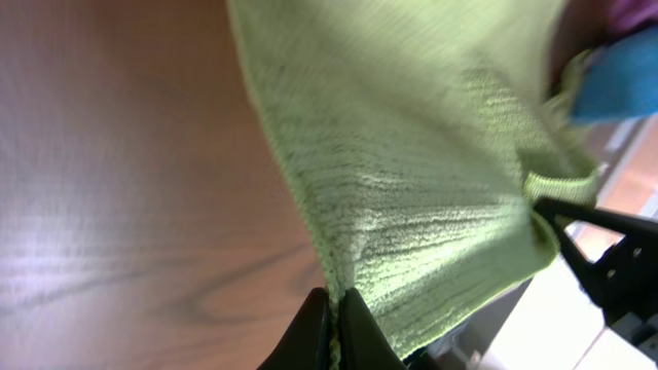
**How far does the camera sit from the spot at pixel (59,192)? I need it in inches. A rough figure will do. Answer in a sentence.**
Measured from the camera, the spot at pixel (59,192) is 6 inches away.

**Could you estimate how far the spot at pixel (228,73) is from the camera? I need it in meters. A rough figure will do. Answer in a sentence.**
From the lens, the spot at pixel (228,73) is about 0.17 meters away.

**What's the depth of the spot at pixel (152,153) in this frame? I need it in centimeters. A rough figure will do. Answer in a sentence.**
From the viewpoint of this photo, the spot at pixel (152,153) is 17 centimeters away.

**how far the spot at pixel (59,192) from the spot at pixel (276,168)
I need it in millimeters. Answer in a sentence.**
A straight line from the spot at pixel (59,192) to the spot at pixel (276,168) would be 111 millimeters long.

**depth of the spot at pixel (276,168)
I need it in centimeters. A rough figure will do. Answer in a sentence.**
The depth of the spot at pixel (276,168) is 22 centimeters.

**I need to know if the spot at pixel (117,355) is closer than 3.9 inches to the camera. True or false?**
False

